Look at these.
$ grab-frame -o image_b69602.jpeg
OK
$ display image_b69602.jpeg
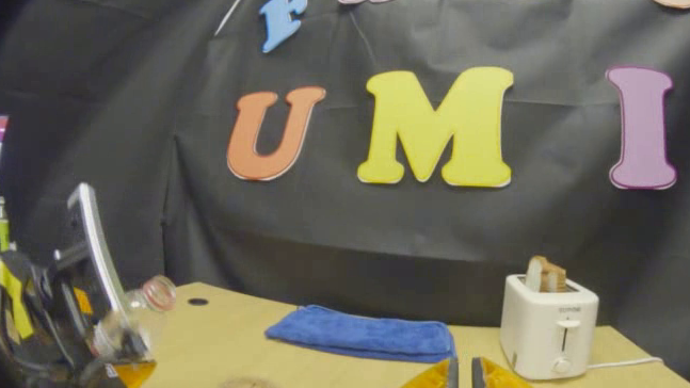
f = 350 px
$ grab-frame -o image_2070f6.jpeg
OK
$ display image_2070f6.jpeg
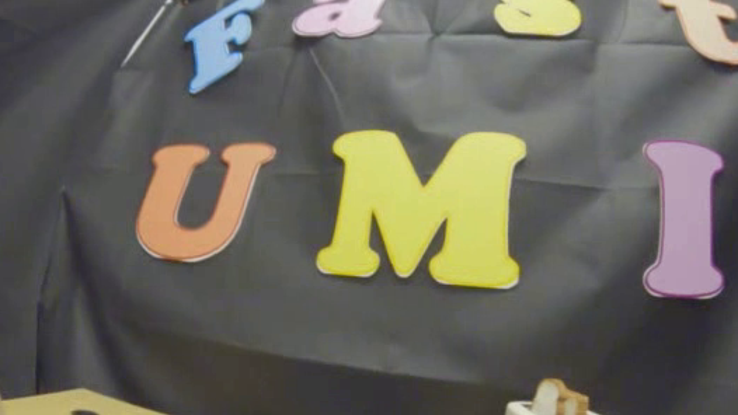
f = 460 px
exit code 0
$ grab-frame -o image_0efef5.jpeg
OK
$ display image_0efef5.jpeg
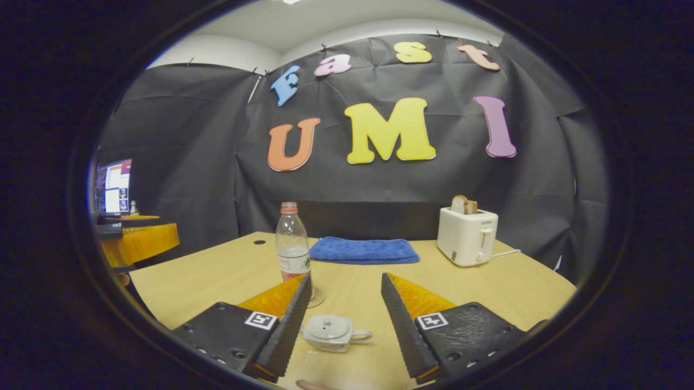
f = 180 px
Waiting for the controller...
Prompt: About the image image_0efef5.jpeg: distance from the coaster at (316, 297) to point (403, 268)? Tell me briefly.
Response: That's roughly 25.3 cm.

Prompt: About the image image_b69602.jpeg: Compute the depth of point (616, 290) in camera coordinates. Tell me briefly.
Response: Roughly 50.4 cm.

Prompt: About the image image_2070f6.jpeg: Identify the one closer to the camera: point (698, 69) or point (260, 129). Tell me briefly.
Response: Point (698, 69) is the nearer one.

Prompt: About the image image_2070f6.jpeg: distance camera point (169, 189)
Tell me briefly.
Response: Maybe 96.9 cm.

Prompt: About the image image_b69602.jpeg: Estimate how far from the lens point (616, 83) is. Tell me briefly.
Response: Point (616, 83) sits about 50.0 cm away.

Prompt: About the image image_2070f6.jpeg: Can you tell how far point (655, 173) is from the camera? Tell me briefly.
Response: Roughly 65.2 cm.

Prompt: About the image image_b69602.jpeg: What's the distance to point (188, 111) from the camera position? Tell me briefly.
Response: Roughly 118.3 cm from the viewpoint.

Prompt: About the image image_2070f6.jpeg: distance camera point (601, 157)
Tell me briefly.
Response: Its depth is about 71.0 cm.

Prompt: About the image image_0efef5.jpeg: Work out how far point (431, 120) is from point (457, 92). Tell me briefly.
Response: The distance is about 22.4 cm.

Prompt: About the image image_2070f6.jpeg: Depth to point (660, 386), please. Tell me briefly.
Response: About 55.0 cm from the camera.

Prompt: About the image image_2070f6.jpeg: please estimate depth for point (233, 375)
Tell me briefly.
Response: Maybe 74.9 cm.

